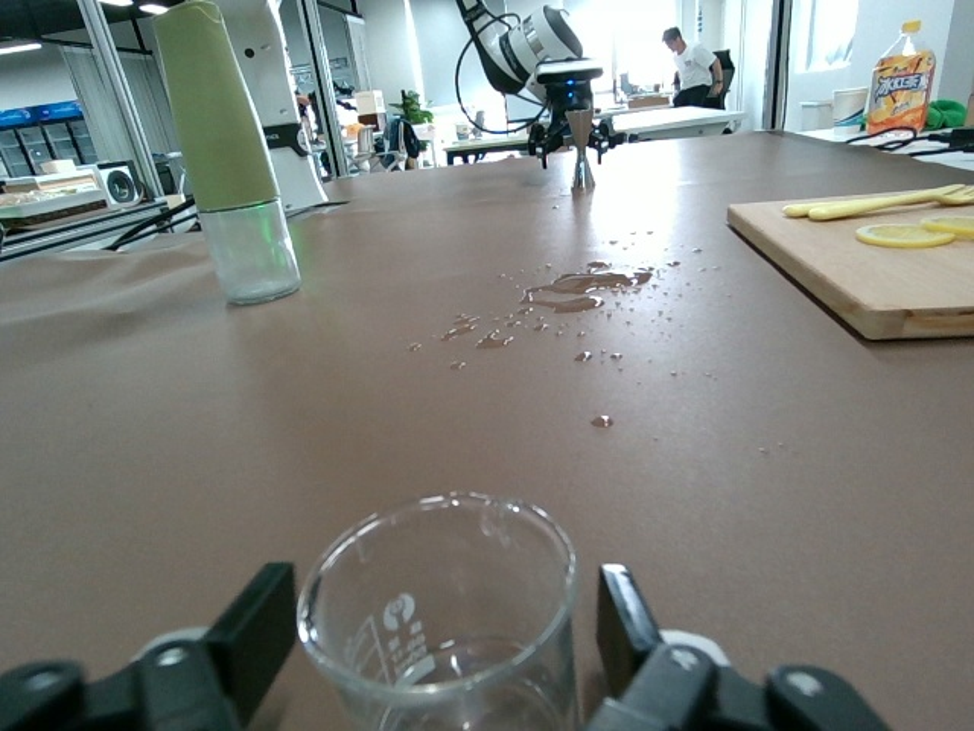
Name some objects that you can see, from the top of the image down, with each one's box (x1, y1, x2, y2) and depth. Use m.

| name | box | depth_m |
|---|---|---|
| orange juice bottle | [866, 20, 936, 134] | 1.125 |
| white cup | [832, 87, 869, 129] | 1.298 |
| yellow tongs | [782, 184, 974, 221] | 0.501 |
| wooden cutting board | [727, 201, 974, 340] | 0.318 |
| lemon slice | [855, 224, 956, 248] | 0.407 |

